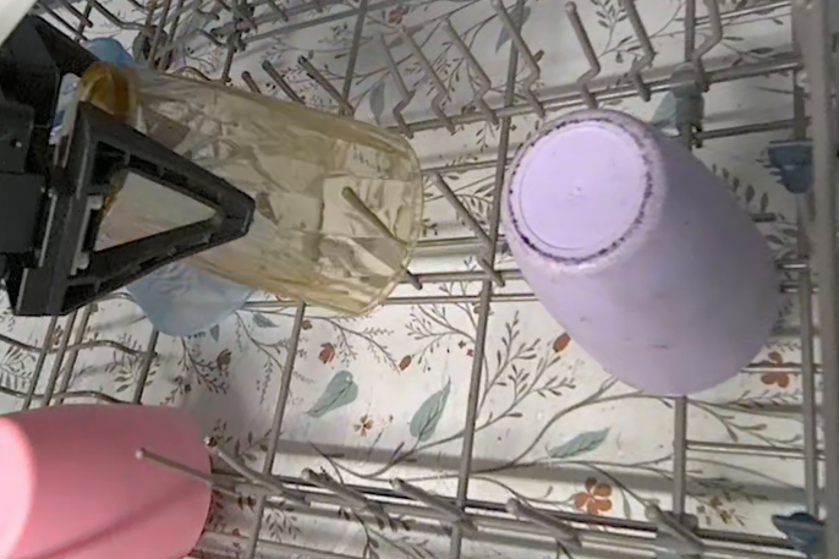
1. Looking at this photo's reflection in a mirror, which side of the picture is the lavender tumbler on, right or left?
left
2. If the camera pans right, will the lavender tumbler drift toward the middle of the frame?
yes
